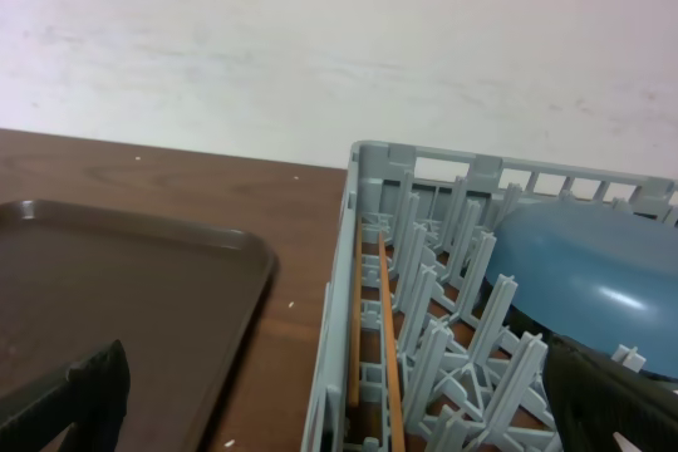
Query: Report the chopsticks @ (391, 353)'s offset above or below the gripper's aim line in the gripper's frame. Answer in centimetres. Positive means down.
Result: 13.2
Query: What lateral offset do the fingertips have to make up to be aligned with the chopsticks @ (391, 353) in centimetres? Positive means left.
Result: -3.7
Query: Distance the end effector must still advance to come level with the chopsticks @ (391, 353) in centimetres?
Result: 15.3
